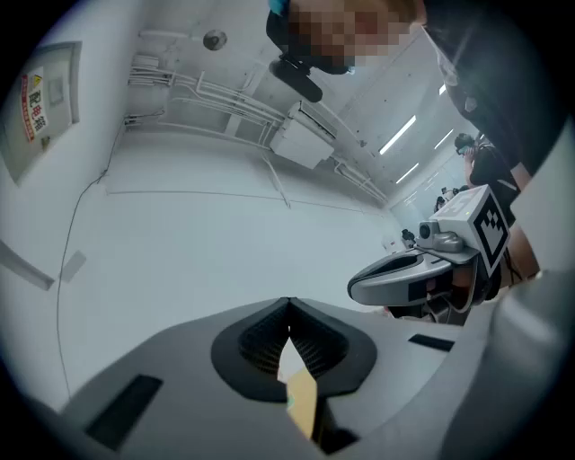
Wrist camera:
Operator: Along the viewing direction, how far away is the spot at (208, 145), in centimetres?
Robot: 130.7 centimetres.
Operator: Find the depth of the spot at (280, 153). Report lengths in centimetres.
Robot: 172.5 centimetres.
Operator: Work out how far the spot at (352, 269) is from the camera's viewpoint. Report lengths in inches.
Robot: 58.9 inches.
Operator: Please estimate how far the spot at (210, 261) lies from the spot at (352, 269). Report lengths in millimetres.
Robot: 1470 millimetres.
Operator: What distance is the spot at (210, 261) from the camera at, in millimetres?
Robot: 750 millimetres.
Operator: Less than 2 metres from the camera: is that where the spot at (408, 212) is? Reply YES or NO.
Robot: NO.
